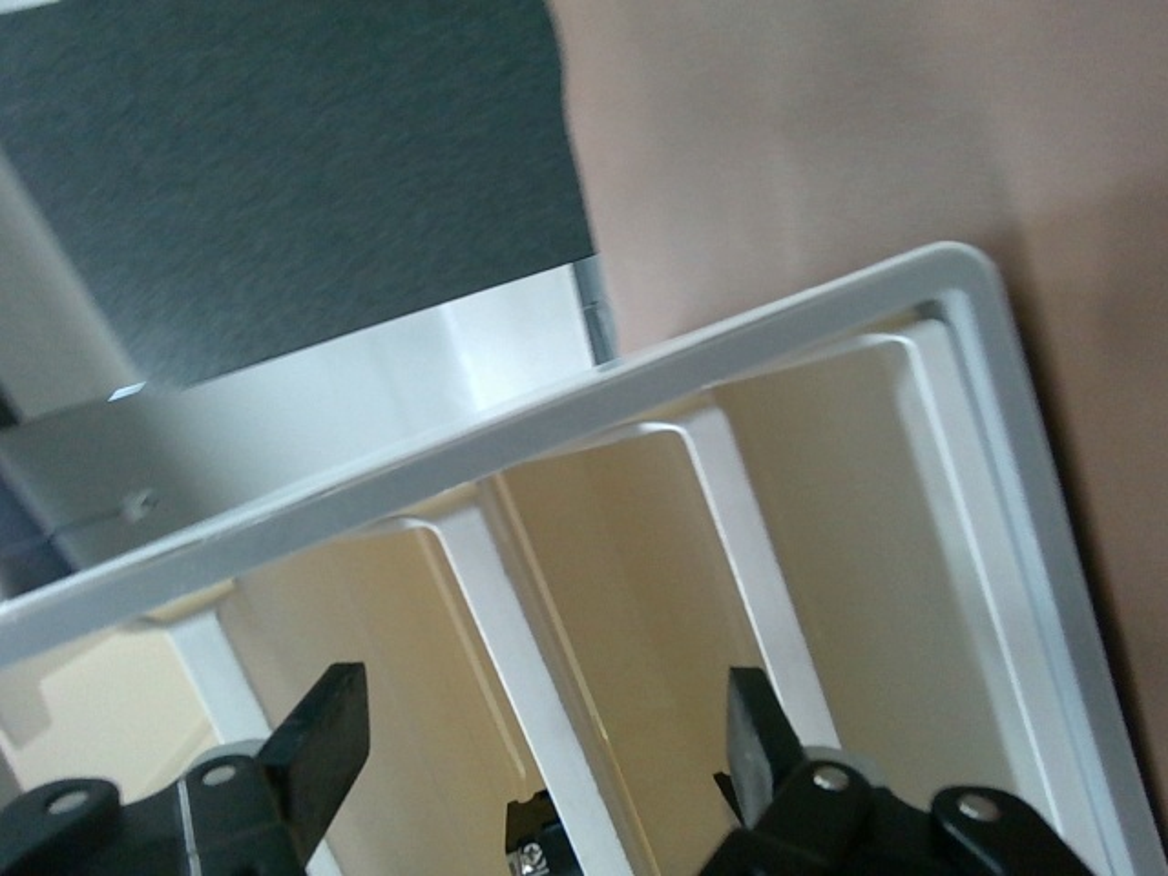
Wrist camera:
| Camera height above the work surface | 14.9 cm |
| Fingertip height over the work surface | 15.6 cm |
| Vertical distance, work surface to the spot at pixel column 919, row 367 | 3.0 cm |
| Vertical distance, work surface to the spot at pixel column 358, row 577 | 19.3 cm |
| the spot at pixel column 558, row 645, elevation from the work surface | 14.8 cm |
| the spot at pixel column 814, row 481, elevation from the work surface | 5.5 cm |
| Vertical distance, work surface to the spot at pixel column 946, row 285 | 2.4 cm |
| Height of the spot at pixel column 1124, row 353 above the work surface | 0.0 cm |
